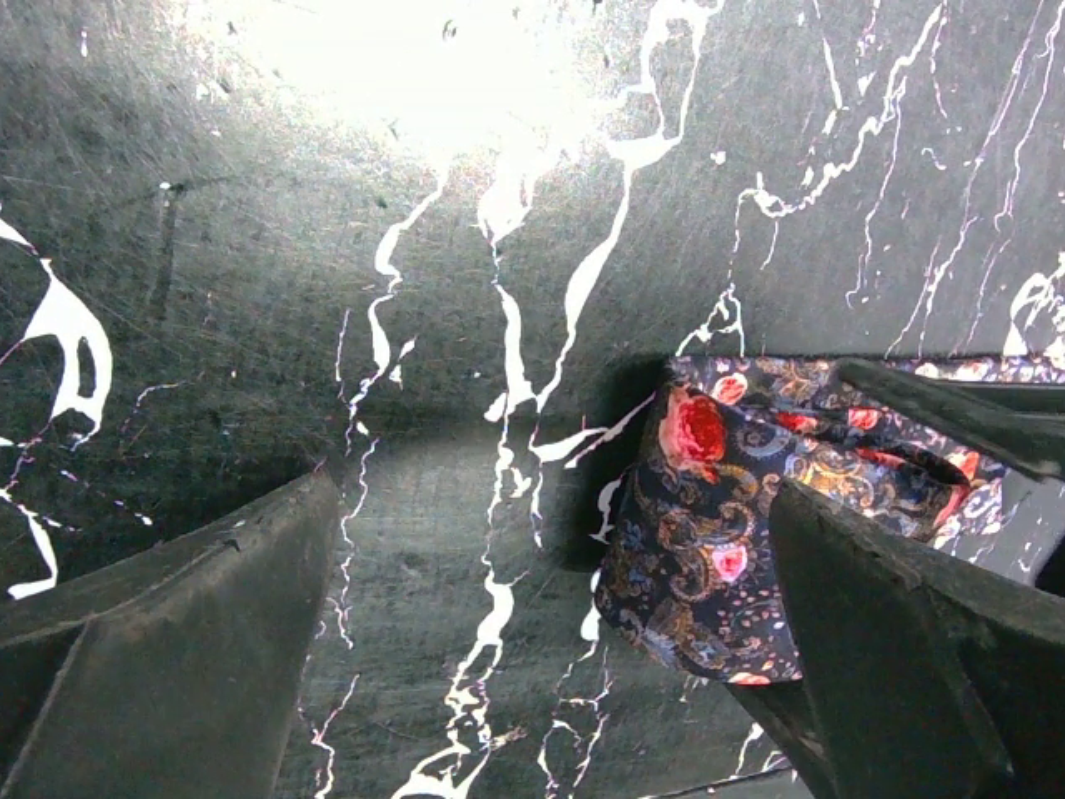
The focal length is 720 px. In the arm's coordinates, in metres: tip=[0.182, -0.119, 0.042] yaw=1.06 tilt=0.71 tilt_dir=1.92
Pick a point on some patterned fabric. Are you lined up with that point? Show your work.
Patterned fabric: pixel (759, 423)
Where the gripper would land if lowered vertically: (491, 441)
Gap right in the picture ~ 0.047 m
Gap up in the picture ~ 0.009 m
Picture right, in the arm's axes = (cos(yaw), sin(yaw)) = (cos(1.06), sin(1.06)) = (0.489, 0.872)
Picture up, in the arm's axes = (-sin(yaw), cos(yaw)) = (-0.872, 0.489)
Move = gap right * picture right + gap up * picture up = 0.047 * (0.489, 0.872) + 0.009 * (-0.872, 0.489) = (0.015, 0.045) m
Goal = tip + move = (0.182, -0.119) + (0.015, 0.045) = (0.197, -0.074) m
Distance to move = sqrt(0.015**2 + 0.045**2) = 0.047 m
Lined up (within 0.02 m)? 0.047 >= 0.02, so no
